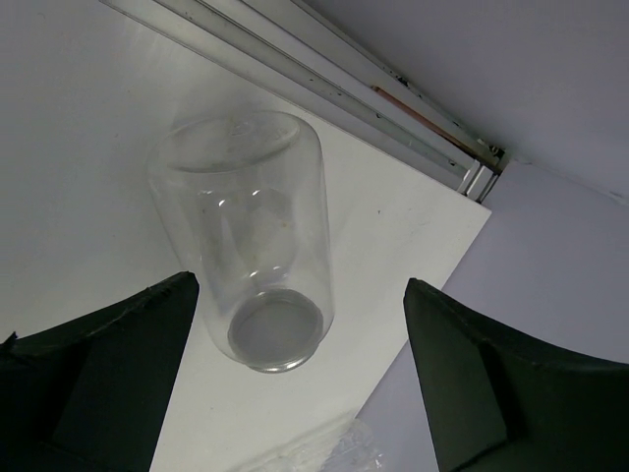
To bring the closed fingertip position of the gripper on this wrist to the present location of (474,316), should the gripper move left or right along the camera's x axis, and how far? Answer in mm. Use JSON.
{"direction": "right", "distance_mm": 49}

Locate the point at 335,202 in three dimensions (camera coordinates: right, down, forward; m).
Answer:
(0.014, -0.025, 0.254)

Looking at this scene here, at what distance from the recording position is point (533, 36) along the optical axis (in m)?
0.15

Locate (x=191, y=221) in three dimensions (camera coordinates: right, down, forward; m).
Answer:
(-0.062, -0.009, 0.193)

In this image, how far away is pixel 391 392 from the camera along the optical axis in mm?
418

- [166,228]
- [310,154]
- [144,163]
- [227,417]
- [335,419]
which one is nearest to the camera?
[144,163]

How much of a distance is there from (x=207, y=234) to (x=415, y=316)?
11.5cm

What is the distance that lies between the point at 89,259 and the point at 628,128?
0.887 ft

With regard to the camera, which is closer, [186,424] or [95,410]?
[95,410]

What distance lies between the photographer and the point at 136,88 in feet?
0.52

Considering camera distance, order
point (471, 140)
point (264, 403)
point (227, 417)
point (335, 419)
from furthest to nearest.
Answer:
point (335, 419) > point (471, 140) > point (264, 403) > point (227, 417)

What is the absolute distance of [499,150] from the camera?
1.218ft

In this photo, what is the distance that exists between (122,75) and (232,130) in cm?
5.2

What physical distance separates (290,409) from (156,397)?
26.5cm

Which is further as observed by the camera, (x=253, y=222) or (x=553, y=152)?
(x=553, y=152)

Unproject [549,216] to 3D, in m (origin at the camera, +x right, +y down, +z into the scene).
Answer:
(0.208, -0.020, 0.339)

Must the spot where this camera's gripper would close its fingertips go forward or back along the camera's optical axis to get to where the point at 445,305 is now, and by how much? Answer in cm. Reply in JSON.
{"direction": "back", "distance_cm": 3.9}

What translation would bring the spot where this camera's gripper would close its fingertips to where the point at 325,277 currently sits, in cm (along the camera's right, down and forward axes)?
(1.4, 1.1, 12.8)

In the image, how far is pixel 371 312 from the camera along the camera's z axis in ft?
1.13

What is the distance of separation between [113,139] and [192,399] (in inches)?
7.53

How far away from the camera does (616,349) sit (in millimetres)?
290

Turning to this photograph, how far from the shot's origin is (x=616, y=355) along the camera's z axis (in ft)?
0.95

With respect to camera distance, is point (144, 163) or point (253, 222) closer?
point (144, 163)

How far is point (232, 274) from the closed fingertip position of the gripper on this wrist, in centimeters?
7.9

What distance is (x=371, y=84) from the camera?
26.5 centimetres

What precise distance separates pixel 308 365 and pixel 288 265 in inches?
5.16

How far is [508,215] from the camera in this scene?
14.34 inches
